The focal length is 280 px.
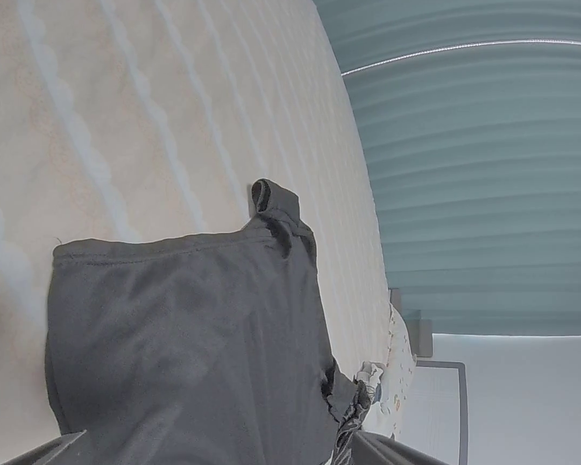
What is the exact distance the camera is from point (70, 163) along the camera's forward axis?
13.8 cm

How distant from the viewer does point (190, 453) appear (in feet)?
0.542

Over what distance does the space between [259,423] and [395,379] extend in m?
1.057

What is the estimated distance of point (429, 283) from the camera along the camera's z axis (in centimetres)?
179.0

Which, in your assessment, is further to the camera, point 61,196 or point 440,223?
point 440,223

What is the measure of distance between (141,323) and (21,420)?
93mm

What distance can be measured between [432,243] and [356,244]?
3.479ft

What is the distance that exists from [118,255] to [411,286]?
77.14 inches

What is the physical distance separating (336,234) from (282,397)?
398 millimetres

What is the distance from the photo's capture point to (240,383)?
241 millimetres

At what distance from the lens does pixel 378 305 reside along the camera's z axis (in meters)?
1.138

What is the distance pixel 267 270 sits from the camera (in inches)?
12.24

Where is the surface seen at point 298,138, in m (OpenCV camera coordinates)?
(0.018, -0.167, 0.509)

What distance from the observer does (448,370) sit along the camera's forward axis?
148.6 centimetres

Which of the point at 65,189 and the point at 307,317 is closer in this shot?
the point at 65,189

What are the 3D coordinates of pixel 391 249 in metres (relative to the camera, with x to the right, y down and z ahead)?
(0.641, 0.088, 1.784)

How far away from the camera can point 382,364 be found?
0.843 meters

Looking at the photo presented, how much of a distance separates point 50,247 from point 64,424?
3.99 inches

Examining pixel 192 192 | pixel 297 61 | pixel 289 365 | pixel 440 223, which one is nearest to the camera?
pixel 192 192

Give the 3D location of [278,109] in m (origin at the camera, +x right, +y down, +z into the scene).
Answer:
(-0.012, -0.197, 0.450)

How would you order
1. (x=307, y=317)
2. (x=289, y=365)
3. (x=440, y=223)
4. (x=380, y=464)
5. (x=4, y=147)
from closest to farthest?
(x=380, y=464)
(x=4, y=147)
(x=289, y=365)
(x=307, y=317)
(x=440, y=223)

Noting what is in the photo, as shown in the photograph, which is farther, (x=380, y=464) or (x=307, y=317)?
(x=307, y=317)

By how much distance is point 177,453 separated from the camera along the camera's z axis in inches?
6.05
